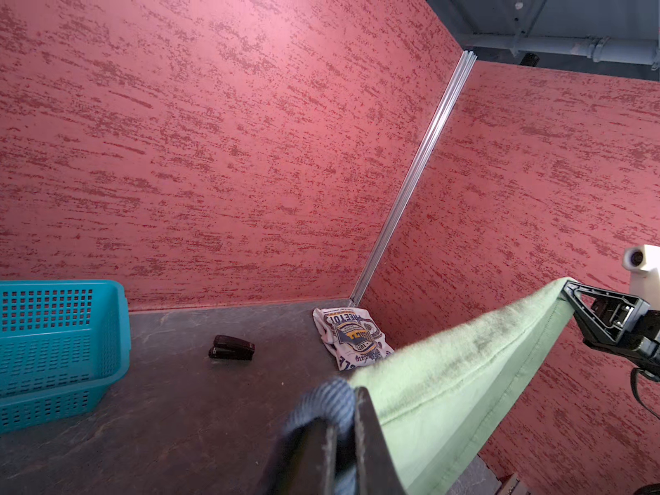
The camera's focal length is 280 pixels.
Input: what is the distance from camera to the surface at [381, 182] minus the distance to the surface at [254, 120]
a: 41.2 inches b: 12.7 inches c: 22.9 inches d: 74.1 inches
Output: b
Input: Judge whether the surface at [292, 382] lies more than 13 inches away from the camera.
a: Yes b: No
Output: a
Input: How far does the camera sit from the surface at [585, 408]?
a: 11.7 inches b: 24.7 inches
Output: b
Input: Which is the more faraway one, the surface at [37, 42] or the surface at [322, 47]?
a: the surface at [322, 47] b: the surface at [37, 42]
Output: a
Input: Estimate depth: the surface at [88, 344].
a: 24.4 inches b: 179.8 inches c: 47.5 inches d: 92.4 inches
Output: a
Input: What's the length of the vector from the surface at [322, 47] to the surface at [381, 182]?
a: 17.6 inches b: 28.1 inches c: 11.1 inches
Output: a
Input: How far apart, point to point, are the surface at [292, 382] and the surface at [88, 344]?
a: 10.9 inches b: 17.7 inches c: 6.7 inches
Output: b
